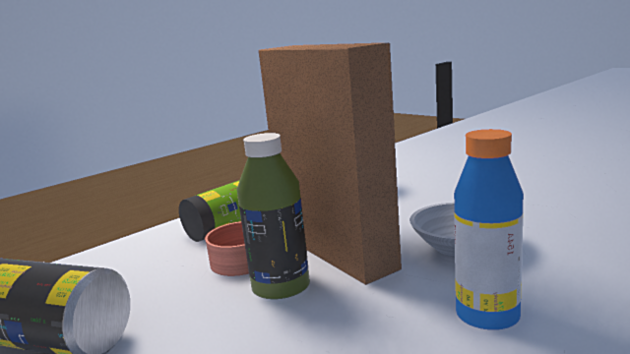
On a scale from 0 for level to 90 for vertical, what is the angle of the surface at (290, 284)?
90°.
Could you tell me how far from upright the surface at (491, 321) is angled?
0°.
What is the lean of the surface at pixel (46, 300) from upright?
44°.
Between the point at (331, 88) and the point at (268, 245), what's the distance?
5 inches.
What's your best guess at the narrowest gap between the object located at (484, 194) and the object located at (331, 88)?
3 inches.
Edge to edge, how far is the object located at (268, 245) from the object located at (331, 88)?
1 inch.
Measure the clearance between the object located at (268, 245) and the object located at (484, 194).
5 inches.
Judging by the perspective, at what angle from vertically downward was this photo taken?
73°.
